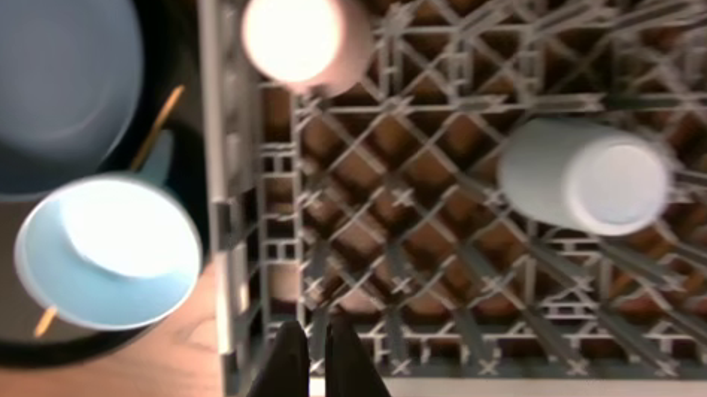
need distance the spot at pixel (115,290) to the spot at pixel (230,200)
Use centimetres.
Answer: 15
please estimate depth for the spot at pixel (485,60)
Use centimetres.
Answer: 35
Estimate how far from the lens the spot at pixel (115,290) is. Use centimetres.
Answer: 37
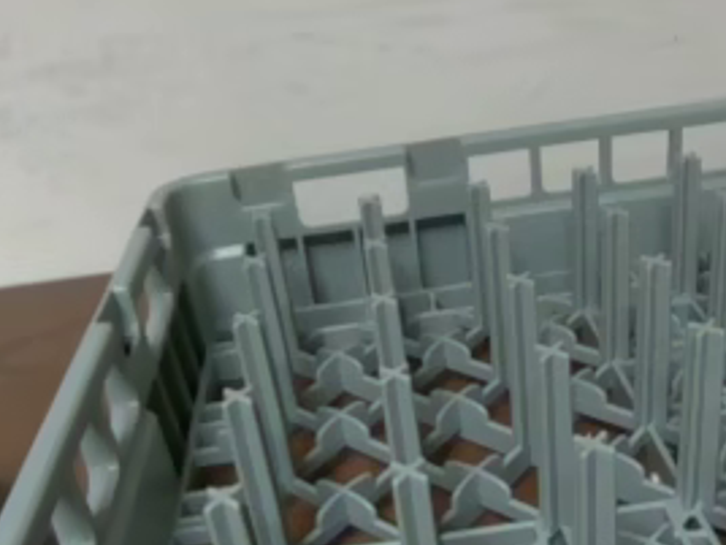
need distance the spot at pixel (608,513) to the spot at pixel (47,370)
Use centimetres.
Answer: 37
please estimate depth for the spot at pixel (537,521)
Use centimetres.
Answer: 32
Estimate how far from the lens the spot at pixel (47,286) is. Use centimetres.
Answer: 63
